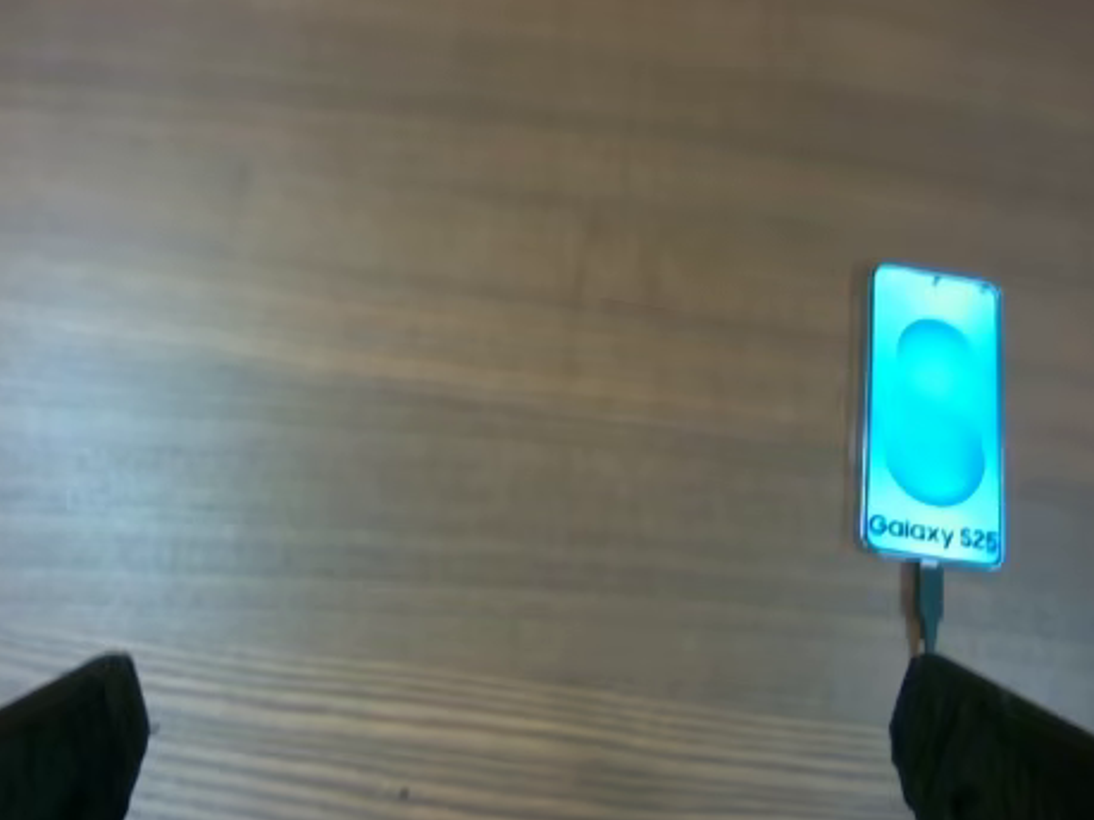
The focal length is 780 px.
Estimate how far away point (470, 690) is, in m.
0.33
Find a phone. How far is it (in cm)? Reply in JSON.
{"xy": [935, 470], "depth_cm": 37.0}
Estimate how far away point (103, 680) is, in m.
0.09
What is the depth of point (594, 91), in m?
0.41
